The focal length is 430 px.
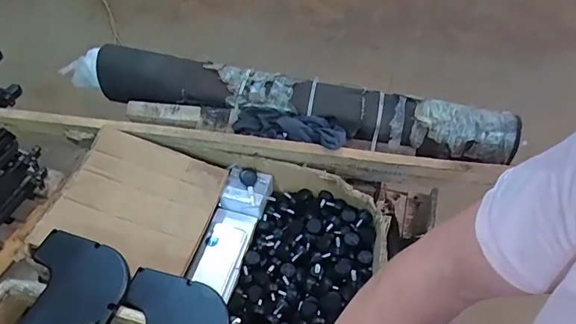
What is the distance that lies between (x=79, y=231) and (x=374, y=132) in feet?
1.922

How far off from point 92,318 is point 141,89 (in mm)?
567

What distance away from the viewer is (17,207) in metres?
1.627

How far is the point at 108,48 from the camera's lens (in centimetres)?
101.7

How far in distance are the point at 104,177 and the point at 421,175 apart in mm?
608

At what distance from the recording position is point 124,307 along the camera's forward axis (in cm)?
61.7

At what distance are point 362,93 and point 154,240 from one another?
51.5 cm

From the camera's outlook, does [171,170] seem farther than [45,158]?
No

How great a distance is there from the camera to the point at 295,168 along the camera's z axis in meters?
0.855

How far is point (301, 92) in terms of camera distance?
0.923 m

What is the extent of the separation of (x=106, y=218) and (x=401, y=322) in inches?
21.44

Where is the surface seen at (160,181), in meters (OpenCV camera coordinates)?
(-0.240, 0.036, 0.820)

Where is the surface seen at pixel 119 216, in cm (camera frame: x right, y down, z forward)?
(-30.0, 9.7, 77.0)

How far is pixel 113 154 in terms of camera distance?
2.718ft

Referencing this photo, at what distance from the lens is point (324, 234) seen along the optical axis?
32.14 inches

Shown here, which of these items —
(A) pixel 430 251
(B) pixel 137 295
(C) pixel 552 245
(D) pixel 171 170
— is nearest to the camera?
(C) pixel 552 245

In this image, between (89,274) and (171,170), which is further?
(171,170)

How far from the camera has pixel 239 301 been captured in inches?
29.35

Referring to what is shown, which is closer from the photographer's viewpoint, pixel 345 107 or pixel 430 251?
pixel 430 251

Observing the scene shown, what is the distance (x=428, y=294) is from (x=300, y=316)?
12.97 inches

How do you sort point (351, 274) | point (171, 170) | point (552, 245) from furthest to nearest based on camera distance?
point (171, 170)
point (351, 274)
point (552, 245)

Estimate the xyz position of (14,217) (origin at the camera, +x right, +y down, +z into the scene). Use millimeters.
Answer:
(-1020, 207, 1618)

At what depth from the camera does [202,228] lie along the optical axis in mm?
779
